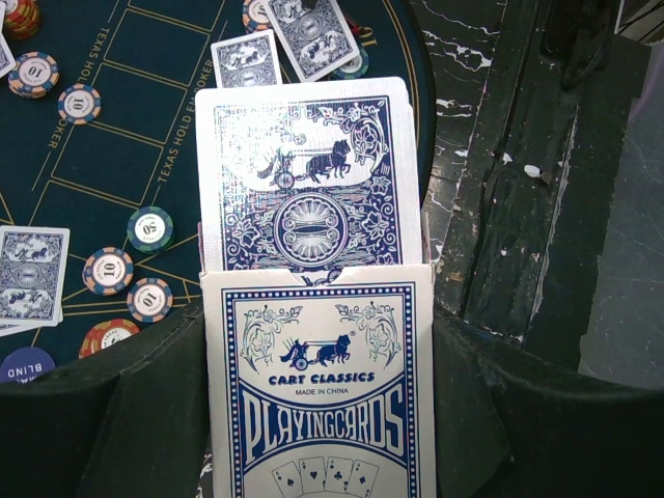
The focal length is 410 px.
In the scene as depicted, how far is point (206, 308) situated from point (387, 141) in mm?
71

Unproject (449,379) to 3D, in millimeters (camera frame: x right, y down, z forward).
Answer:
(29, 29, 94)

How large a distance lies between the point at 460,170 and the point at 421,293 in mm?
323

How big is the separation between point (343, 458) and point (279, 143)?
0.091m

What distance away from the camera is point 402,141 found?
12.1cm

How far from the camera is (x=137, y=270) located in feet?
1.204

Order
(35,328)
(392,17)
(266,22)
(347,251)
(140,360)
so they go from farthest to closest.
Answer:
(392,17)
(266,22)
(35,328)
(347,251)
(140,360)

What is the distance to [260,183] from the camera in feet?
0.391

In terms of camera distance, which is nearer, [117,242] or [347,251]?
[347,251]

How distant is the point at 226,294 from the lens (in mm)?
114

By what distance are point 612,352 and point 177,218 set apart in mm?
432

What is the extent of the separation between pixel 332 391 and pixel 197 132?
8.4 cm

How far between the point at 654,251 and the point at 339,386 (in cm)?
44.0

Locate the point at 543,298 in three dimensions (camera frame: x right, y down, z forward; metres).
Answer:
(0.211, 0.044, 0.390)

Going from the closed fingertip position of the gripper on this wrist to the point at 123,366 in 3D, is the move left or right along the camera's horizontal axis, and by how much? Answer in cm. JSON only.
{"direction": "left", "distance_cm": 3.7}

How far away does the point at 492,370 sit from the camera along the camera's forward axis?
0.236 ft

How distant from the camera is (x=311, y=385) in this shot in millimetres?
113

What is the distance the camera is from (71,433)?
0.098 ft

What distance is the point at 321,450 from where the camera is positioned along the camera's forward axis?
0.367 ft

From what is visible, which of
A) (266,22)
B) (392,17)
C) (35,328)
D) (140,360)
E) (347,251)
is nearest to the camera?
(140,360)

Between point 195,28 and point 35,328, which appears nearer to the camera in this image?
point 35,328

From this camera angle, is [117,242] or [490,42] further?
[490,42]

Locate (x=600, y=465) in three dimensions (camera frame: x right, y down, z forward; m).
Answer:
(0.020, 0.015, 0.029)

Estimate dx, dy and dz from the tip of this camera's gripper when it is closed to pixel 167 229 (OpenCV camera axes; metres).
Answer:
(-0.136, -0.038, 0.208)

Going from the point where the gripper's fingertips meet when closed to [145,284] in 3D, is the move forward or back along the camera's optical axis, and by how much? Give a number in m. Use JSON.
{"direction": "forward", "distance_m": 0.213}

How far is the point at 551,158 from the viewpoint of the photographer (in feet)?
1.356

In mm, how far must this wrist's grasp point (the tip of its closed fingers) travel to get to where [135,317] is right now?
269
